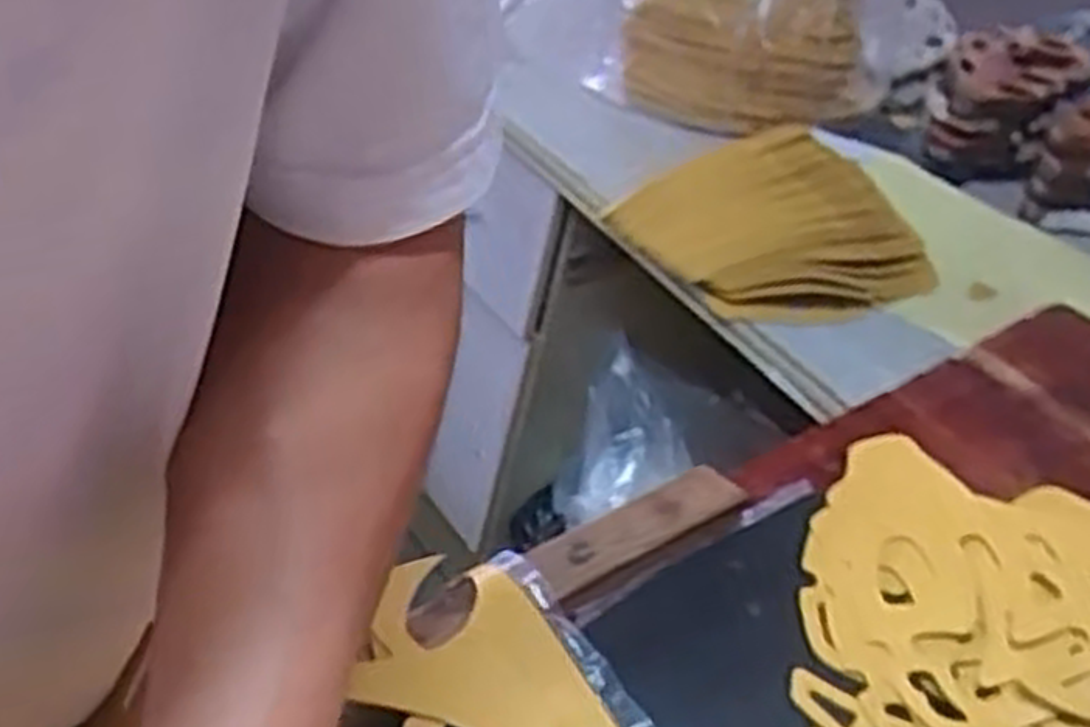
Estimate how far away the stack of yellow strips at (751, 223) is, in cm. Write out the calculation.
Endpoints: (606, 216), (935, 284)
Real size ≈ 29.4 cm
Size in pixels = sqrt((935 - 606)^2 + (284 - 216)^2) = 336 px
Focal length ≈ 1230 px
Depth = focal length * real size / size in pixels = 1230 * 29.4 / 336 = 107.6 cm
